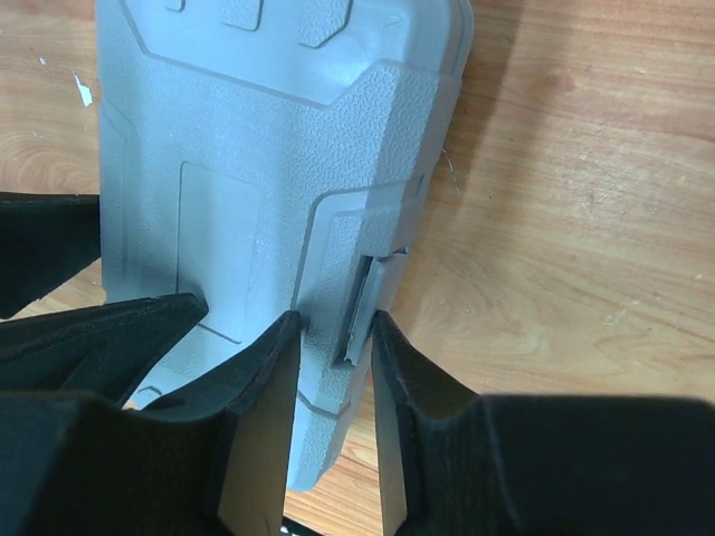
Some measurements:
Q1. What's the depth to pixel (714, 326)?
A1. 14.5 centimetres

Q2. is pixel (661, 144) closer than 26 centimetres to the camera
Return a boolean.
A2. true

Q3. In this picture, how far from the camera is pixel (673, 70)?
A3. 12.6 centimetres

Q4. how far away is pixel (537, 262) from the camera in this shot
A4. 16.0 centimetres

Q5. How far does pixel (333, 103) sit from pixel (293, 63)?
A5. 1.6 centimetres

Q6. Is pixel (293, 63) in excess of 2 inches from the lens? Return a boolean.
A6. true

